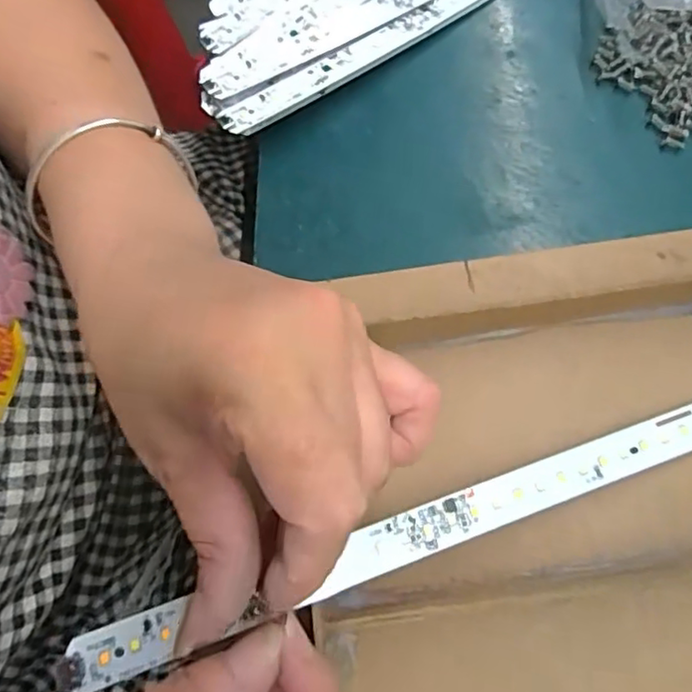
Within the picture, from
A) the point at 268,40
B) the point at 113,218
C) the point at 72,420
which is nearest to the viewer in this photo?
the point at 113,218

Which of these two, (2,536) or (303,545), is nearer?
(303,545)

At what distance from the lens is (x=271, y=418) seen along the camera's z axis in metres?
0.15

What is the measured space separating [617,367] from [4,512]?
257 mm

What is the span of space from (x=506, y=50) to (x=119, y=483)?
0.33m

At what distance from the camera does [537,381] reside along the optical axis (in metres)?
0.28

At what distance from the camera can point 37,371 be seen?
243 millimetres

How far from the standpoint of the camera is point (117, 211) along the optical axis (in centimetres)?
20.4

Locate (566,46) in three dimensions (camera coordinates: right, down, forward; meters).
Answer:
(0.130, -0.178, 0.329)

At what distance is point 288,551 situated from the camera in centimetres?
15.9

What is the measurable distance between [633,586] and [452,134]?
0.760 ft

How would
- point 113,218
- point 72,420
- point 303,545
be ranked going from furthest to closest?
1. point 72,420
2. point 113,218
3. point 303,545

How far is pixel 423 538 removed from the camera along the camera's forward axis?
0.808 feet

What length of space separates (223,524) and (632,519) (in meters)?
0.18

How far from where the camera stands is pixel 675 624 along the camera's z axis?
25.6 cm

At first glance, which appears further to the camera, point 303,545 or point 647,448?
point 647,448

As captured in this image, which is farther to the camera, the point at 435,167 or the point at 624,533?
the point at 435,167

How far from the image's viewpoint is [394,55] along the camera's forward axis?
33.2cm

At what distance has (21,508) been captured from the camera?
236mm

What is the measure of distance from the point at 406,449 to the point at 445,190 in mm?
165

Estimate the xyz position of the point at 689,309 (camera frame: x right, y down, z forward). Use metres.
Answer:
(0.162, -0.019, 0.280)

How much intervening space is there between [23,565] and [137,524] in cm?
8.5

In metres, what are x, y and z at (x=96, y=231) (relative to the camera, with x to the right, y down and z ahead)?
(-0.082, -0.040, 0.198)
